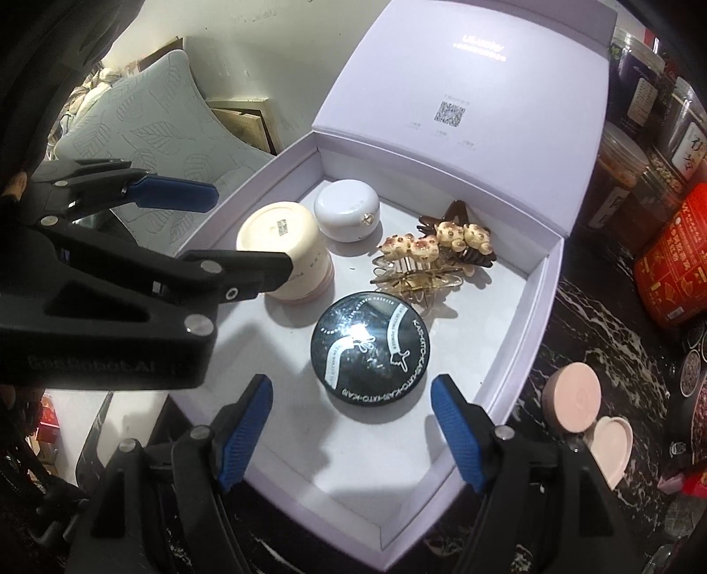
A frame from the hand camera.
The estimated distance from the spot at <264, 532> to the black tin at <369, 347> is 158 mm.
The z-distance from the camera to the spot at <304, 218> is 154 mm.
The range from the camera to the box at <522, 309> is 164 mm.
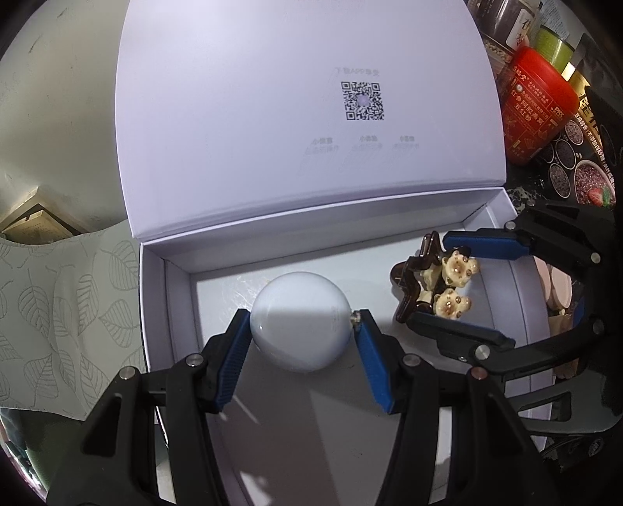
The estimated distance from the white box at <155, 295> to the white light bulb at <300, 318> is 69 mm.
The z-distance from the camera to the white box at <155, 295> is 96 mm.
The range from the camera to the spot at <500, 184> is 118 mm.
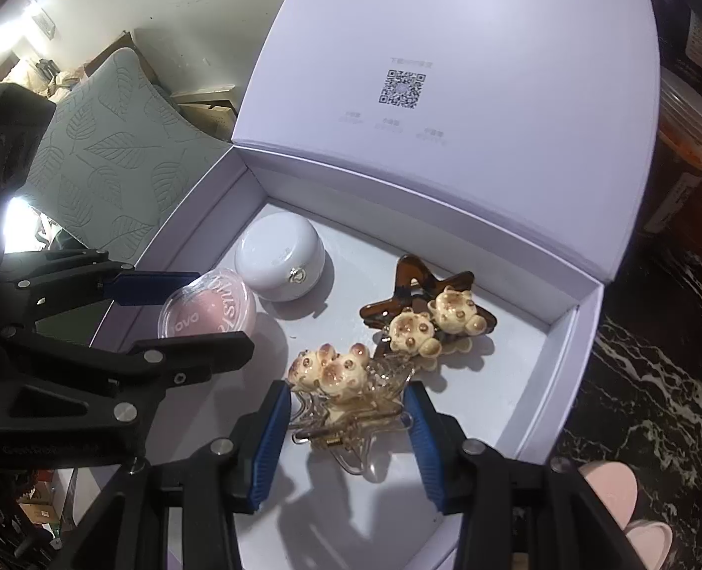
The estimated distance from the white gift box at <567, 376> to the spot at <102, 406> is 151 mm.
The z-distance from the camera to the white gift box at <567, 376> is 89 mm.
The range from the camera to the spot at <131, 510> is 42 mm.
